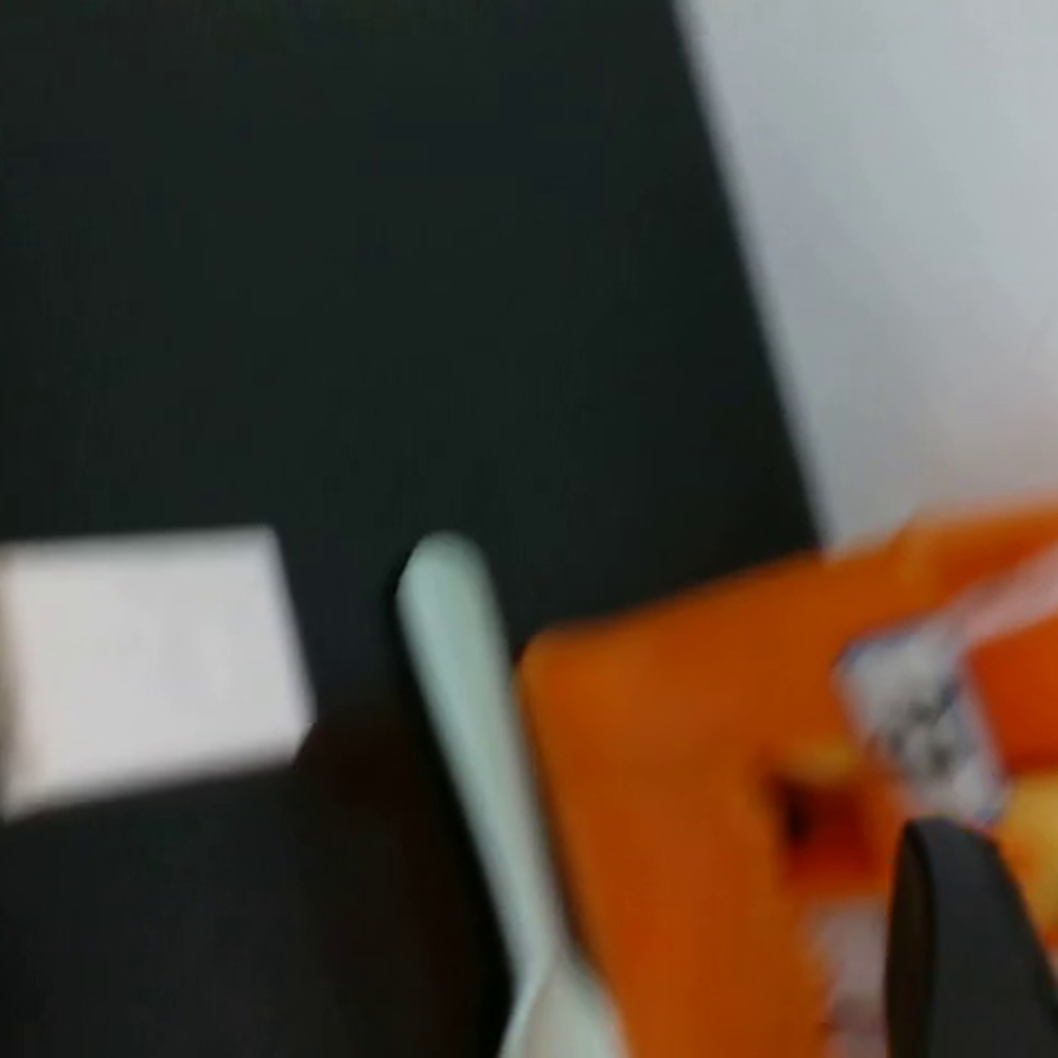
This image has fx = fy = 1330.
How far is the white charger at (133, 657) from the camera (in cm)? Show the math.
True size ≈ 5.1 cm
Edges: (110, 540), (158, 782)
Apparent size = √((158 − 110)² + (782 − 540)²) = 247 px
Depth = focal length × true size / apparent size = 1330 × 5.1 / 247 = 27.5 cm
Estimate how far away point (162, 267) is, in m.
0.294
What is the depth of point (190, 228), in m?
0.300
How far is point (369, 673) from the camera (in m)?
0.310
